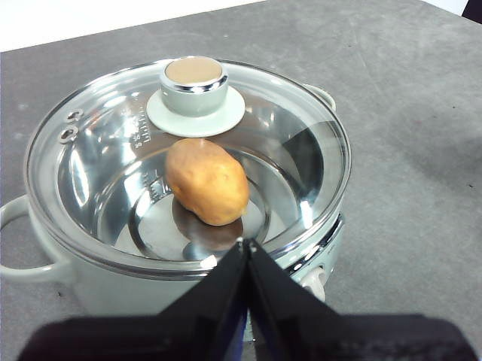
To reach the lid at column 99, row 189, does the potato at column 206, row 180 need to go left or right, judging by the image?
Left
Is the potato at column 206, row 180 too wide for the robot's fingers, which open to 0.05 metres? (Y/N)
Y
